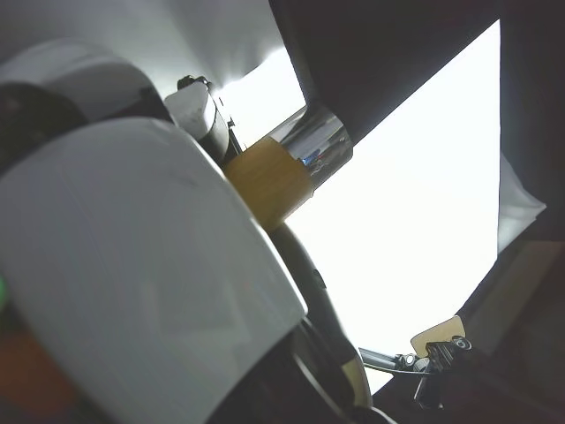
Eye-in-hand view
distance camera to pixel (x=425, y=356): 0.349 m
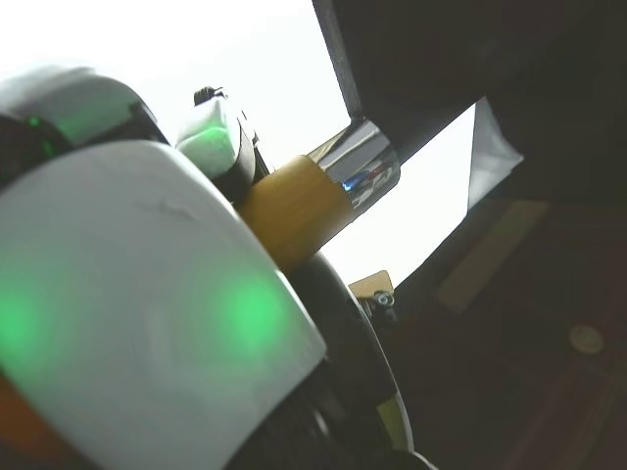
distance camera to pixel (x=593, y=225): 1.988 m
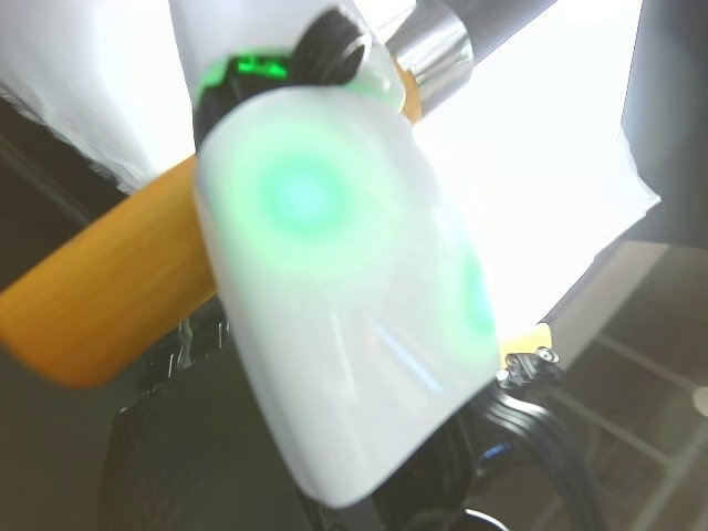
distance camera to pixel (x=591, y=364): 1.984 m
